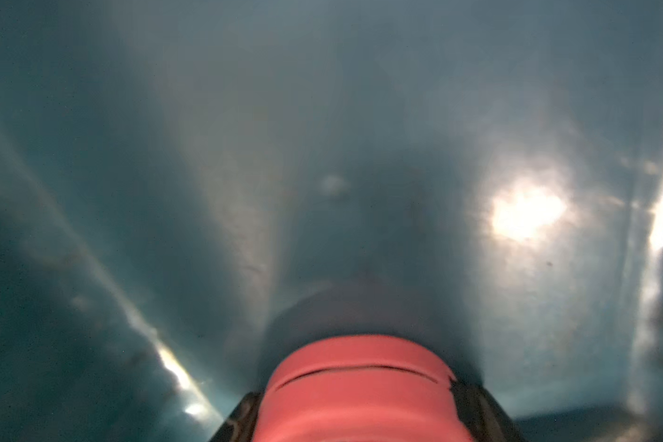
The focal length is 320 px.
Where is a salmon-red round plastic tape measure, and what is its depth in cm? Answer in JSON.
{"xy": [360, 436], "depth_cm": 6.8}
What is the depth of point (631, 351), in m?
0.082
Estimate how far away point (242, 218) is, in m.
0.068
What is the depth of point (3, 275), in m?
0.067
